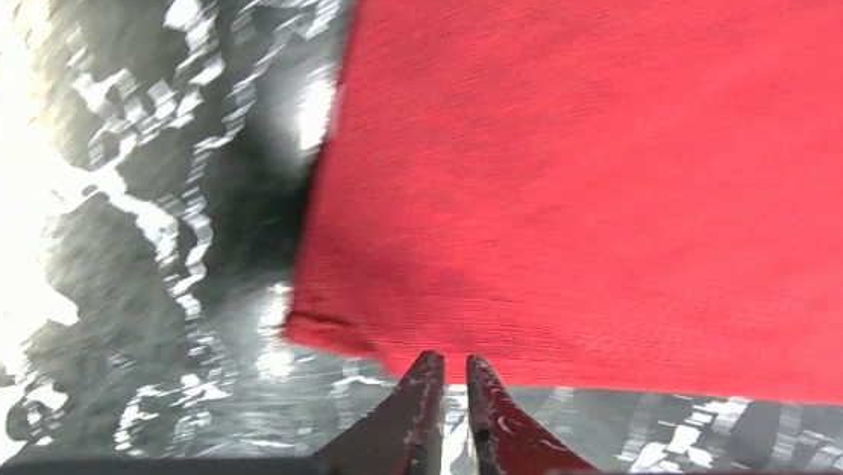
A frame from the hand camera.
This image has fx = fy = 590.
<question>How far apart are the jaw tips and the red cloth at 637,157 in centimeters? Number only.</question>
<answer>10.5</answer>
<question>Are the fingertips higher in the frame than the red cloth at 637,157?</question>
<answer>no</answer>
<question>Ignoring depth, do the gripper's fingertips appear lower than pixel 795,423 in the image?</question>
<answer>no</answer>
